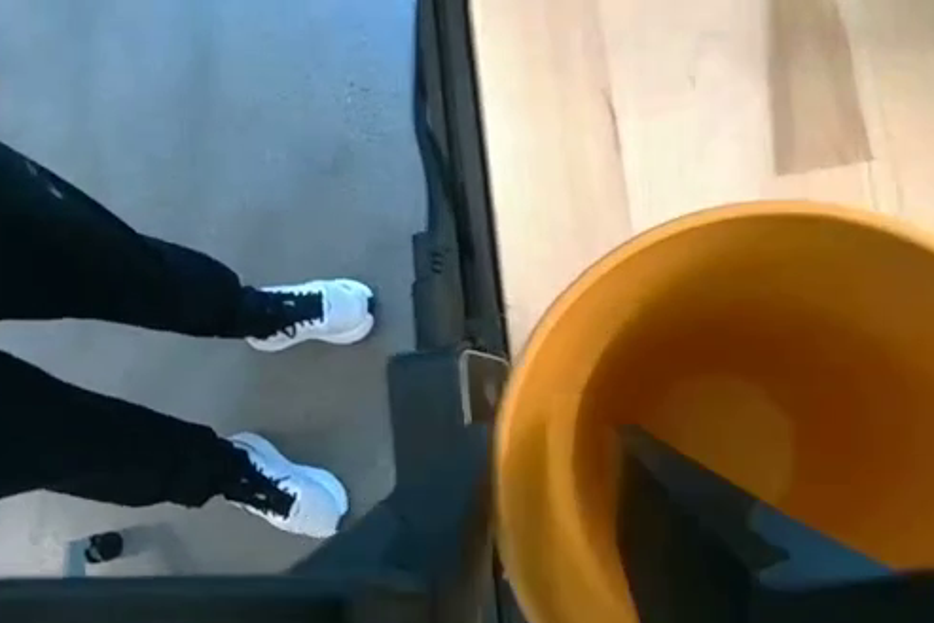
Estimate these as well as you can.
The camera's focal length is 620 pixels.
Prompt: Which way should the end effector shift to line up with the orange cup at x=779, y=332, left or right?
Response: That's right.

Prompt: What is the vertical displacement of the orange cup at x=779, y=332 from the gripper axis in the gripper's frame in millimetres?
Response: The orange cup at x=779, y=332 is 10mm up.

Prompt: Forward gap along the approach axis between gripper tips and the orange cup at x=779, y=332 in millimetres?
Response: 35mm from the fingertips.

